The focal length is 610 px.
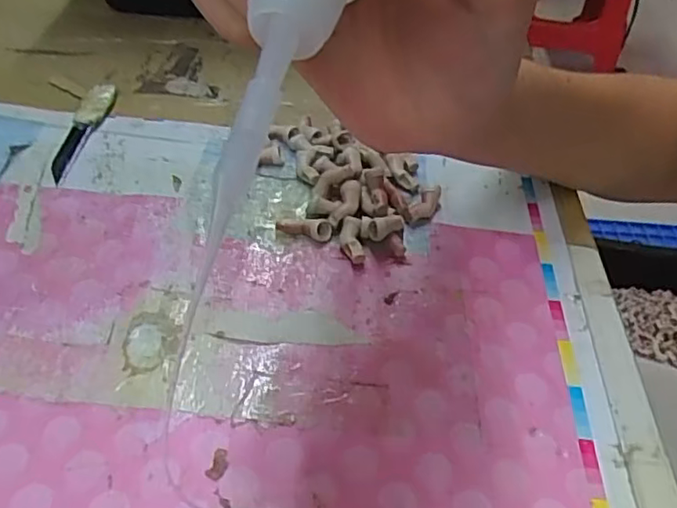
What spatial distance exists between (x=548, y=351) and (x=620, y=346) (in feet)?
0.097

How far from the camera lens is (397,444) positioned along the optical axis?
7.65 inches

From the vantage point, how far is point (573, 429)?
20.2cm

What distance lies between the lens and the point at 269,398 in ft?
0.668

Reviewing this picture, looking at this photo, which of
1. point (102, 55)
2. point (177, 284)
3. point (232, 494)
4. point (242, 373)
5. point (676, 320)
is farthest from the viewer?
point (676, 320)

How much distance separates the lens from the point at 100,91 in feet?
1.042

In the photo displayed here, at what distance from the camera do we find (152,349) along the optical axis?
213mm

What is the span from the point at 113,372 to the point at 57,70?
0.681ft

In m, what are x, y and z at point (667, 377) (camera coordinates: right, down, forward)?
(0.245, 0.092, 0.453)

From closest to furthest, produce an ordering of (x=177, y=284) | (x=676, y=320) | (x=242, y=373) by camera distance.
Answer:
(x=242, y=373)
(x=177, y=284)
(x=676, y=320)

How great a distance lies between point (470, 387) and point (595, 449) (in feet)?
0.143

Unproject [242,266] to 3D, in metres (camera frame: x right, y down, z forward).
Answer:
(-0.038, 0.005, 0.242)

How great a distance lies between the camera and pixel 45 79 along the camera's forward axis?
0.331m

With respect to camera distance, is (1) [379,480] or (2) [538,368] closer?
(1) [379,480]

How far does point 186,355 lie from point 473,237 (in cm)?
13.0

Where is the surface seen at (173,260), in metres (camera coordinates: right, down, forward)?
(-0.065, 0.003, 0.241)

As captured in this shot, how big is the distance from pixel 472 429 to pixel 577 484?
35 millimetres

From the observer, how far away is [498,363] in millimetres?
217

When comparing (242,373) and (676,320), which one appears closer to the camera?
(242,373)

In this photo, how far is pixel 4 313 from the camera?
0.220m

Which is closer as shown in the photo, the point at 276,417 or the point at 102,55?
the point at 276,417

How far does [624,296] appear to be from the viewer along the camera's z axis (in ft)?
2.659

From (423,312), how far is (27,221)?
6.58 inches
